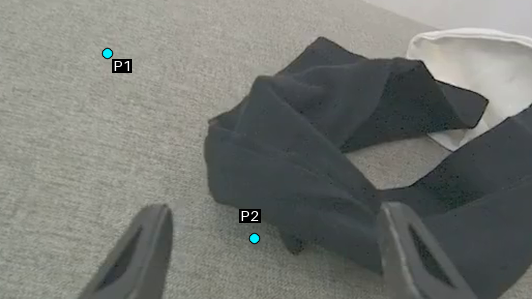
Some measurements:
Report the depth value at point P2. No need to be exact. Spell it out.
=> nineteen centimetres
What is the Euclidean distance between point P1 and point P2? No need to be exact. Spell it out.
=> twelve centimetres
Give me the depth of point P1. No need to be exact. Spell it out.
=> twenty-four centimetres
